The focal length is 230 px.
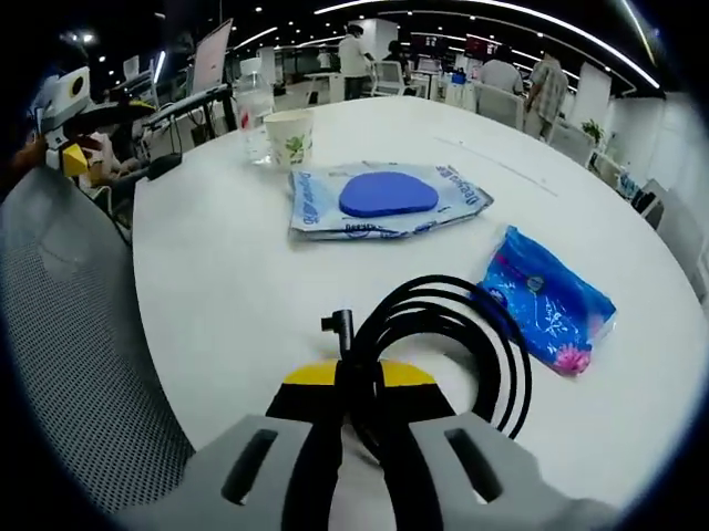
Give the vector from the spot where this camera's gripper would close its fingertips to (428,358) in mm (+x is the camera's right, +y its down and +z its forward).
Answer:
(33, 8, 9)

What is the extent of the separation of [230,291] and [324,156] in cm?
26.6

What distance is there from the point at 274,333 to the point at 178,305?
0.10 m

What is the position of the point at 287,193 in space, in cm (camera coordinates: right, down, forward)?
(-8.8, -8.4, 27.0)

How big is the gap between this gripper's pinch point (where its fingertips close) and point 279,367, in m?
0.06

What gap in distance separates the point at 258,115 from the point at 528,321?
402 millimetres

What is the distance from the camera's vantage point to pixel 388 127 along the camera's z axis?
1.557ft

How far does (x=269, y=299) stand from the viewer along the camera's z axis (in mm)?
167

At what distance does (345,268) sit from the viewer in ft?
0.62

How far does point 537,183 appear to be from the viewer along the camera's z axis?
337 mm

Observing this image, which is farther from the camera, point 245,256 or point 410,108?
point 410,108

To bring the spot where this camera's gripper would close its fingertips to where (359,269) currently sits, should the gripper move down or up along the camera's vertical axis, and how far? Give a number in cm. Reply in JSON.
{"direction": "up", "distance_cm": 4.9}

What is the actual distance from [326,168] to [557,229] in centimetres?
32.9

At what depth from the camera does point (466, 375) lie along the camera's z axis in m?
0.13

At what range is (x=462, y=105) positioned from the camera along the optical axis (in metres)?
3.78

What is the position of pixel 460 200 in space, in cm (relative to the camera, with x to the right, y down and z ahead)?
(11.6, -7.0, 24.6)

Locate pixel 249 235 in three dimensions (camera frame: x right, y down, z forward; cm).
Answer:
(-11.0, -2.6, 21.6)

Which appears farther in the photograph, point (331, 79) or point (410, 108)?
point (331, 79)

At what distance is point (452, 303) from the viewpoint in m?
0.16

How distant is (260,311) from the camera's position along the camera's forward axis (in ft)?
0.52

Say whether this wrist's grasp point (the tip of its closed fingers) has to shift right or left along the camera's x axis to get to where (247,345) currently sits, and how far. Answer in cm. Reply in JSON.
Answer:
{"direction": "left", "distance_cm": 8.7}

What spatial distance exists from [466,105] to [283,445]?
544.2cm

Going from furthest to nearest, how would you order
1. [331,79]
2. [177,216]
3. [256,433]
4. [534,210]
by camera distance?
[331,79], [534,210], [177,216], [256,433]

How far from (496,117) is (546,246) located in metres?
1.41

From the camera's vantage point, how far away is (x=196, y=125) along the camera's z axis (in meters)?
1.23

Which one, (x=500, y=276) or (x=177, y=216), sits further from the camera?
(x=177, y=216)

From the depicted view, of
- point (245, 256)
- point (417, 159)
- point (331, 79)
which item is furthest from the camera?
point (331, 79)
